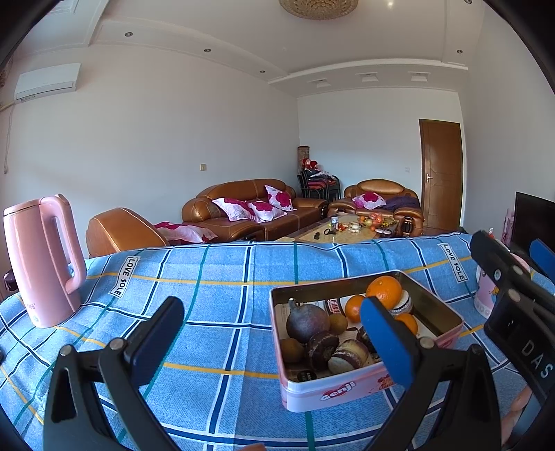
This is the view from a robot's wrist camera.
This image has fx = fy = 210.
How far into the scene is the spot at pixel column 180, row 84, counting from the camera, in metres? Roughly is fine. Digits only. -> 2.0
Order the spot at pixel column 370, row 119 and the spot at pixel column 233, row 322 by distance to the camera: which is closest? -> spot at pixel column 233, row 322
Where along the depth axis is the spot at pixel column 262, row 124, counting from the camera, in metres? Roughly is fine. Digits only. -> 3.4
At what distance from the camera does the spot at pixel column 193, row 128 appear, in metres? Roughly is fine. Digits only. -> 2.3
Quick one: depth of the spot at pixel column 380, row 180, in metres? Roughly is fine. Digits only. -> 3.4
